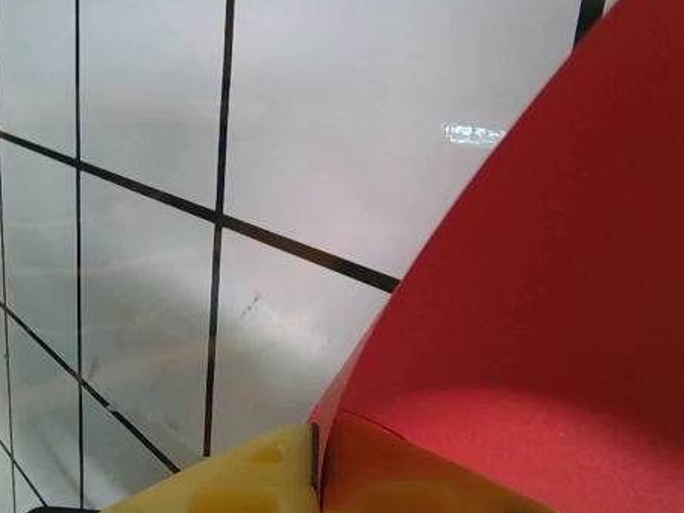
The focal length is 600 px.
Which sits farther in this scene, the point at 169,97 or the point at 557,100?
the point at 169,97

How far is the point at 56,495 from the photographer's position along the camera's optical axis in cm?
31.6

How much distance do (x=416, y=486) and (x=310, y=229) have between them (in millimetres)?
90

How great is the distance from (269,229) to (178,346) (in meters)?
0.07

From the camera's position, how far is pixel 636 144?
9.8cm

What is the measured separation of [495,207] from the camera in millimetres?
116

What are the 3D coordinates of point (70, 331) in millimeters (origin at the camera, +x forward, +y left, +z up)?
(271, 126, -35)

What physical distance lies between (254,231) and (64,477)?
0.706 ft

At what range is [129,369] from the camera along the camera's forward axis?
0.23 m

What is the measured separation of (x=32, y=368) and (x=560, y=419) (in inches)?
11.46

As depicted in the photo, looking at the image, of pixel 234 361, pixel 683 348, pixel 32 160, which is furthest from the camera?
pixel 32 160

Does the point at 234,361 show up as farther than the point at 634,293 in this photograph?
Yes

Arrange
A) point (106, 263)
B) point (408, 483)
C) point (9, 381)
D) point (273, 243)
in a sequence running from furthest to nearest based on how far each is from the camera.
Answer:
1. point (9, 381)
2. point (106, 263)
3. point (273, 243)
4. point (408, 483)

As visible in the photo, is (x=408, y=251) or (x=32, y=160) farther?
(x=32, y=160)

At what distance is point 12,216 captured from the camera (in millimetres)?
306

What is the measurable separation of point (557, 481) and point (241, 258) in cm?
10.1

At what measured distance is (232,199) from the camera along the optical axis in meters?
0.17

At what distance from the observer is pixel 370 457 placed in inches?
3.08

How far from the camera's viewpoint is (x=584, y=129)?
0.10 m

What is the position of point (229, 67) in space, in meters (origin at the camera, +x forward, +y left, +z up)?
(0.166, 0.032, 0.054)

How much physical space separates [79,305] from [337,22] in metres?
0.19

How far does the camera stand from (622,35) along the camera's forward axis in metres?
0.10

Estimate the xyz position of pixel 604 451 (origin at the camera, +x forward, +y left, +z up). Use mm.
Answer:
(108, -46, -34)
